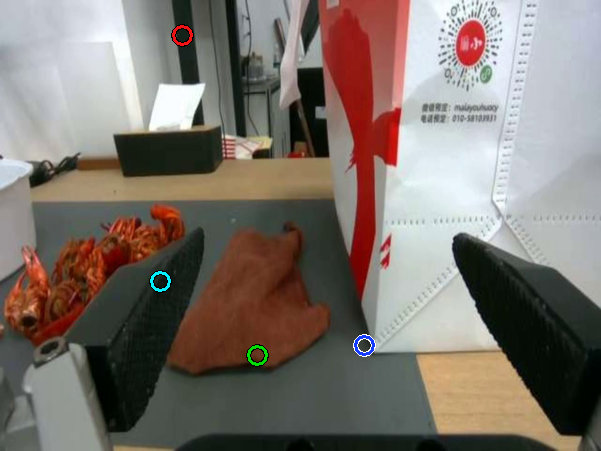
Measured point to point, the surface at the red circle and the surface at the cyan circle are 95 centimeters apart.
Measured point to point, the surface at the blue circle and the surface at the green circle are 10 centimeters apart.
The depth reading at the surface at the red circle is 88 centimeters.
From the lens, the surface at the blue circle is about 29 centimeters away.
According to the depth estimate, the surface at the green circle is 26 centimeters from the camera.
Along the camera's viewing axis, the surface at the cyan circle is 9 centimeters out.
